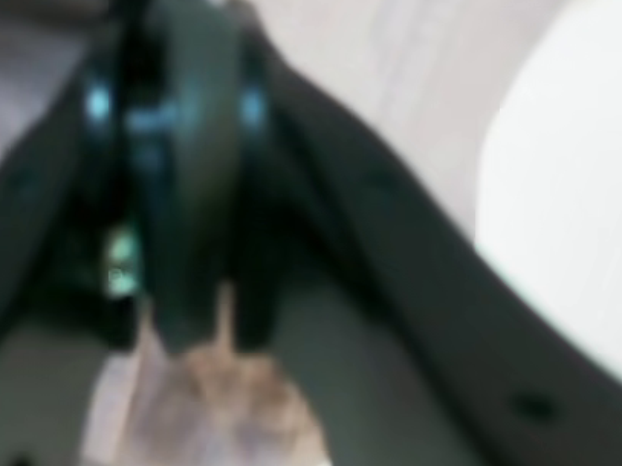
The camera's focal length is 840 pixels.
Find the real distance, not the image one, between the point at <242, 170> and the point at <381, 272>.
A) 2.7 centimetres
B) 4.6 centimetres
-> A)
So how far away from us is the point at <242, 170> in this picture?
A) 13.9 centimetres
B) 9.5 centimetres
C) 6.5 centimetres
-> B)
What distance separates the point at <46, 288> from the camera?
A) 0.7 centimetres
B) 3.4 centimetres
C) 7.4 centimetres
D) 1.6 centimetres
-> C)
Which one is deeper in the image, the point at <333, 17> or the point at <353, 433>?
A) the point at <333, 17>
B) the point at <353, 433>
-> A)
